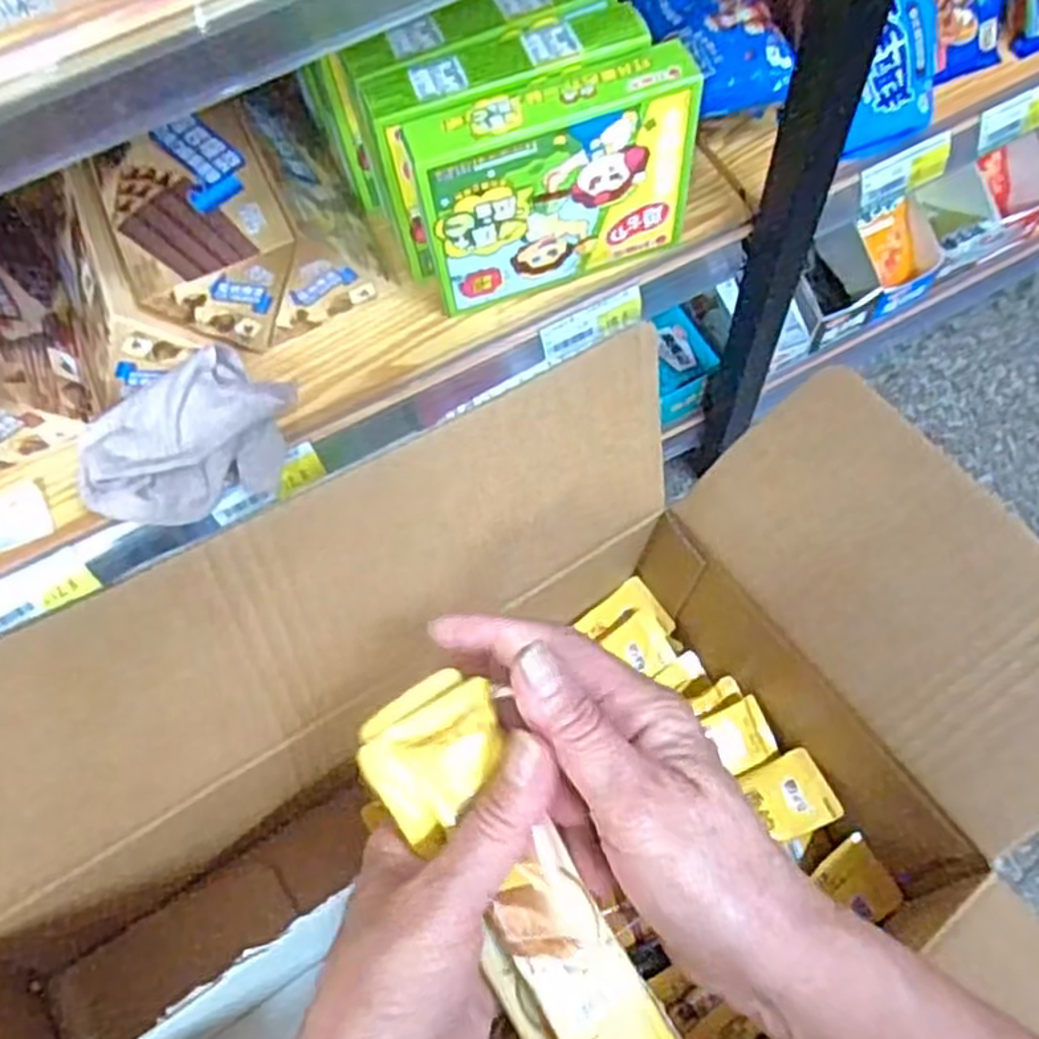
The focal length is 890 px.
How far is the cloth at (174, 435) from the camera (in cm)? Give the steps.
Edge pixels: (78, 450), (287, 449)
True size ≈ 13.1 cm
Size in the image = √((287 − 78)² + (450 − 449)²) = 209 px
Depth = focal length × true size ÷ size in the image = 890 × 13.1 ÷ 209 = 55.8 cm
